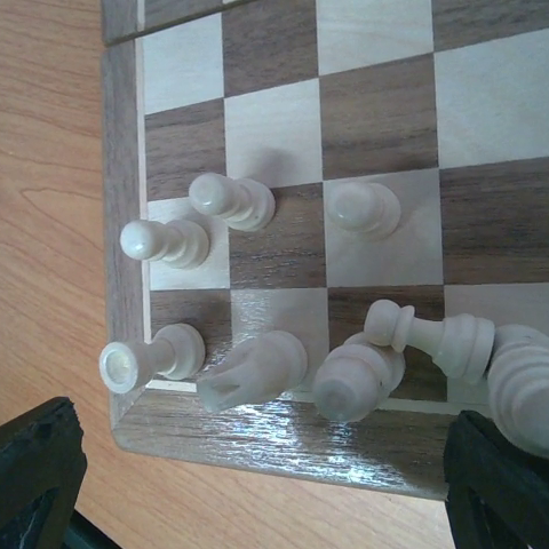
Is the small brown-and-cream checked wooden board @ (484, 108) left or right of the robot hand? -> right
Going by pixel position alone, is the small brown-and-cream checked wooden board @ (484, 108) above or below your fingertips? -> above
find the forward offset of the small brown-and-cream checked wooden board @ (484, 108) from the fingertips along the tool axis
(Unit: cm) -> 4.7
